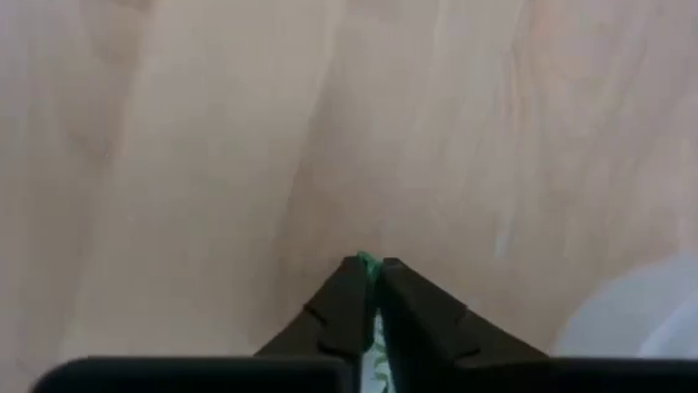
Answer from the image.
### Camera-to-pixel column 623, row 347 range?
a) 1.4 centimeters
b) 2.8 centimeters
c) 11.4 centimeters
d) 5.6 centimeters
c

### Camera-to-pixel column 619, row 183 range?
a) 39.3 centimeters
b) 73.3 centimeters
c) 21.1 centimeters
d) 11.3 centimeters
d

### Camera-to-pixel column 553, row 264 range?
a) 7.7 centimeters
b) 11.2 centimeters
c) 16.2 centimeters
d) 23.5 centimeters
b

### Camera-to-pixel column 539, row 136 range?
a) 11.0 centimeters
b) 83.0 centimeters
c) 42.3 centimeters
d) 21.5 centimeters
a

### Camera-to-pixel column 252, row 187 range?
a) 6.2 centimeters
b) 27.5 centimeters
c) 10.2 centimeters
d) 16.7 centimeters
c

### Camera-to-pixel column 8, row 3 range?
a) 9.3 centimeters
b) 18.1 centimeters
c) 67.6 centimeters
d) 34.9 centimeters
a

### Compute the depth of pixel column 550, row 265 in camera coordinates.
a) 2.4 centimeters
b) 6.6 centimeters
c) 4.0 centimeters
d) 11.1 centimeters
d

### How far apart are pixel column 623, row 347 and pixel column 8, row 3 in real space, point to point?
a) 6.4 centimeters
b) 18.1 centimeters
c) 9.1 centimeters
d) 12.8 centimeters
b

